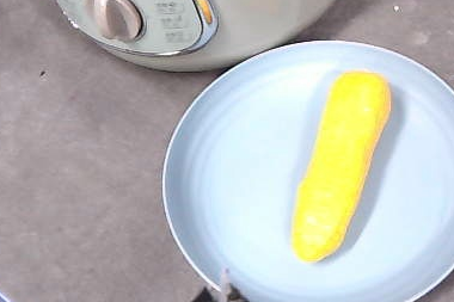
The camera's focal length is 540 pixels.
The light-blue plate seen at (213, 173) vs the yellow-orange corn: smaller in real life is the yellow-orange corn.
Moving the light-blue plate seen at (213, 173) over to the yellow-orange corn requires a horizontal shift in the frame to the right.
